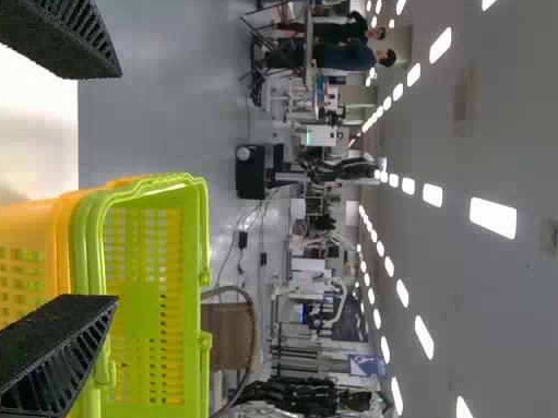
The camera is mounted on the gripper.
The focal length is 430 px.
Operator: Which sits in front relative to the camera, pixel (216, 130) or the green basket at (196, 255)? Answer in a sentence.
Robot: Between pixel (216, 130) and the green basket at (196, 255), the one more in the foreground is the green basket at (196, 255).
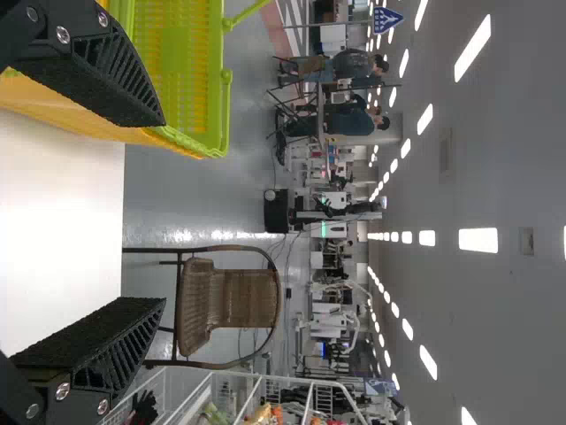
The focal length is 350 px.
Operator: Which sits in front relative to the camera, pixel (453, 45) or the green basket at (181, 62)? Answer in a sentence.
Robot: Between pixel (453, 45) and the green basket at (181, 62), the one more in the foreground is the green basket at (181, 62).
